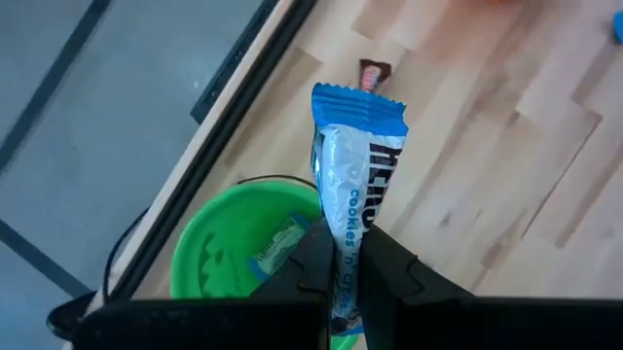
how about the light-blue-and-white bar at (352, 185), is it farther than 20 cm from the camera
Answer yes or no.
no
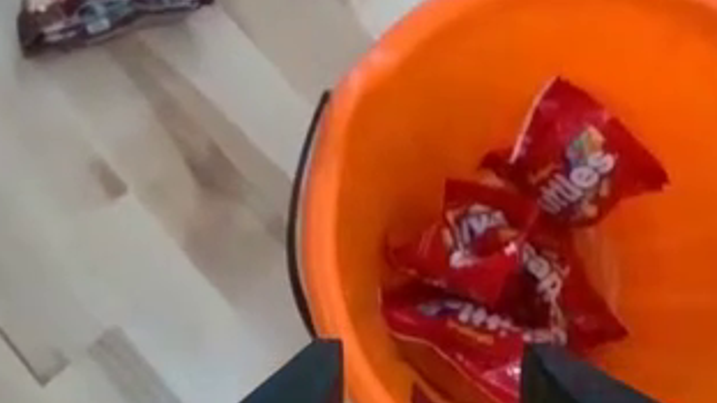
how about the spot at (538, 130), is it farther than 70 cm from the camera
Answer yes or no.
no
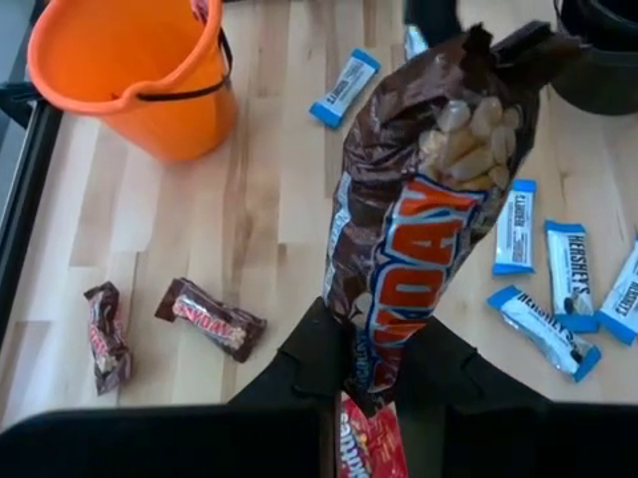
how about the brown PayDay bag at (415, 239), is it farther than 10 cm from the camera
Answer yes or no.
no
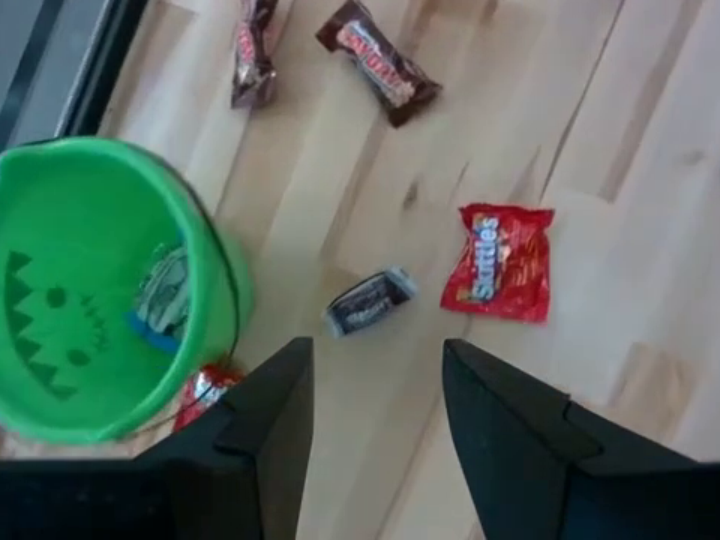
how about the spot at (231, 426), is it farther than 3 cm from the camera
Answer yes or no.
yes
